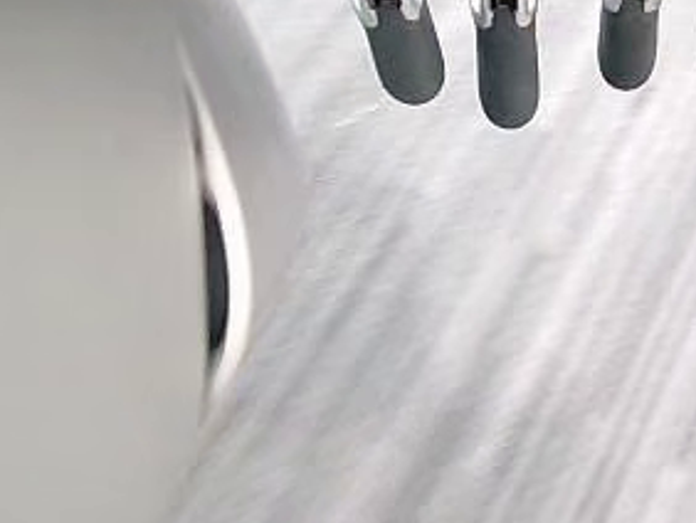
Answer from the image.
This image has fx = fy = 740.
what is distance of the surface at x=514, y=30 to the camera Answer: 6.5 inches
Along the viewing direction, how far away is the surface at x=16, y=314? Answer: 6.2 inches
Can you tell how far the surface at x=507, y=477 is from the camera? Answer: 23.7 inches
